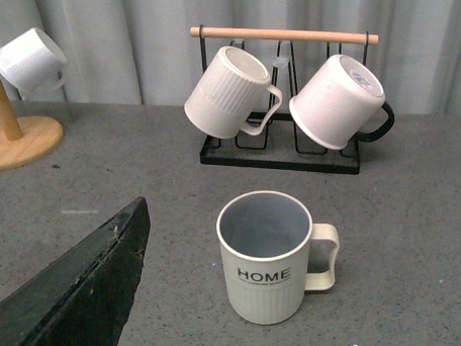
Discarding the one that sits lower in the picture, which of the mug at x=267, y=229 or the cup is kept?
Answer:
the cup
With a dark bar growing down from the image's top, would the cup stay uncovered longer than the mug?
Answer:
no
